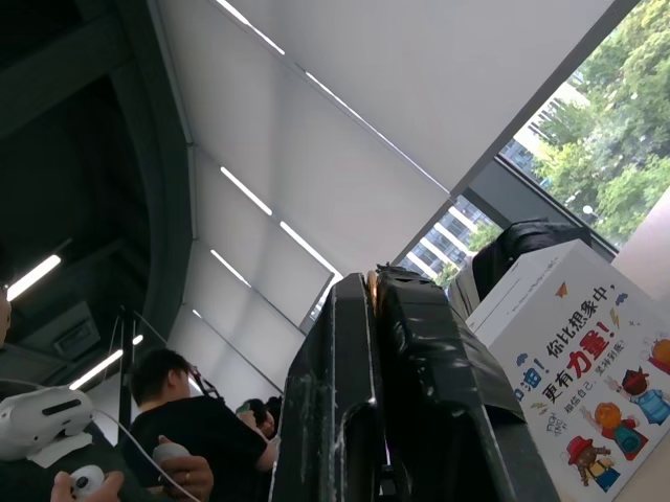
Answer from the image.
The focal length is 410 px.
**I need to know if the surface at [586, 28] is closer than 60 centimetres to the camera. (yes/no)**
no

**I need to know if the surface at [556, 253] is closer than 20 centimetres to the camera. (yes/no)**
no

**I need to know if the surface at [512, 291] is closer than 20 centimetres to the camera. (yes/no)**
no

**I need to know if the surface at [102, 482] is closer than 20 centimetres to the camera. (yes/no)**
no

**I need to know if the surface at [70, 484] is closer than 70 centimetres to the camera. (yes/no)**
yes

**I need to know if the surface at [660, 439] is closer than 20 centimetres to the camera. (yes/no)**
no

